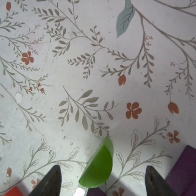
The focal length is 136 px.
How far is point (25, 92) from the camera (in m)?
0.151
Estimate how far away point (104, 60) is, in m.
0.146
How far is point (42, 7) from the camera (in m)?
0.157
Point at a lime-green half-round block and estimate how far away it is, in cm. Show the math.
Pixel: (98, 167)
Endpoints: (90, 158), (112, 169)
Apparent size = √((112 - 90)² + (169 - 158)²) = 25 px
True size ≈ 2.0 cm
Depth = focal length × true size / apparent size = 136 × 2.0 / 25 = 10.9 cm
